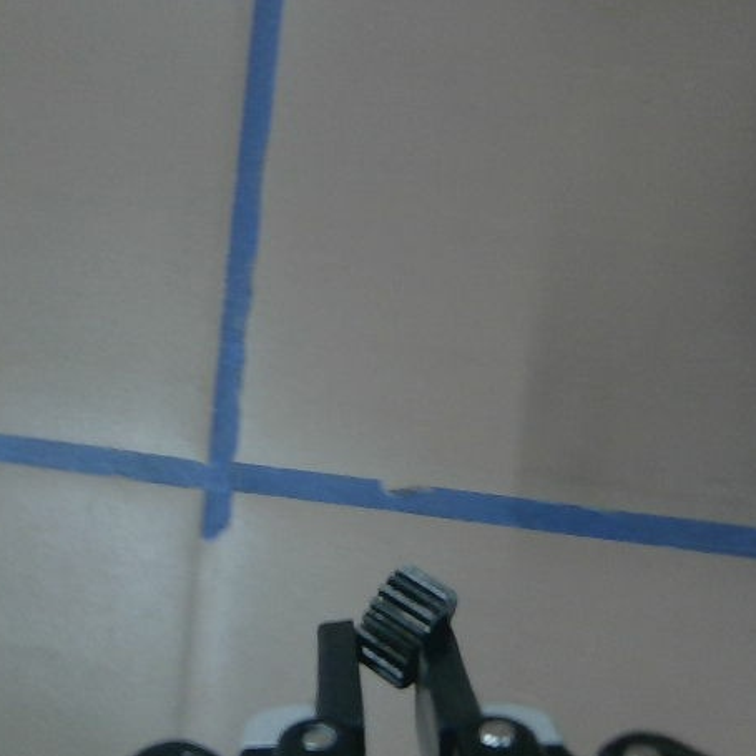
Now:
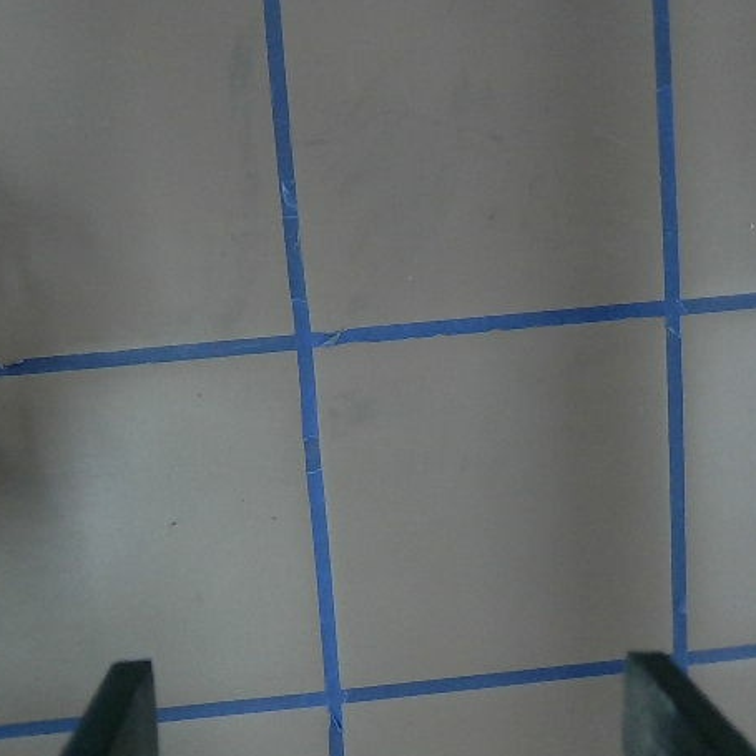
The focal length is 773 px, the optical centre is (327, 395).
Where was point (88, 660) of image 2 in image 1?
out of view
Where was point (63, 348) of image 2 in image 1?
[508, 481]
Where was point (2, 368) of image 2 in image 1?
[387, 493]
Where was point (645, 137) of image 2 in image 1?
out of view
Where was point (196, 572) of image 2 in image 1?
out of view
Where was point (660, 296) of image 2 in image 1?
out of view
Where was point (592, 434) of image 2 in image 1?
out of view
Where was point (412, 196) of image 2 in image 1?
out of view
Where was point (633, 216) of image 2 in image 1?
out of view
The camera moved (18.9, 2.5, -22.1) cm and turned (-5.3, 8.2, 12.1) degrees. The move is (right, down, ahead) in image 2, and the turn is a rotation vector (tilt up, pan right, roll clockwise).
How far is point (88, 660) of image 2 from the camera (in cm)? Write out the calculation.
Match in image 1: out of view, so can't triangulate
Estimated depth ≈ 50.8 cm
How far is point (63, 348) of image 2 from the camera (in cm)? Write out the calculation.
Match in image 1: (508, 481)
Lens distortion: small
Without the rotation = (508, 481) rotated by (5.3, -8.2, -12.1) degrees = (401, 381)
Parallax in x = 401 - 63 = 338 px
Pixels from centre = 401 - 327 = 74 px
Depth = (focal length × move right - pixels from centre × move ahead) / parallax = (773 × 18.9 - 74 × (-22.1)) / 338 = (14609.7 - (-1635.4)) / 338 = 16245.1 / 338 = 48.1 cm
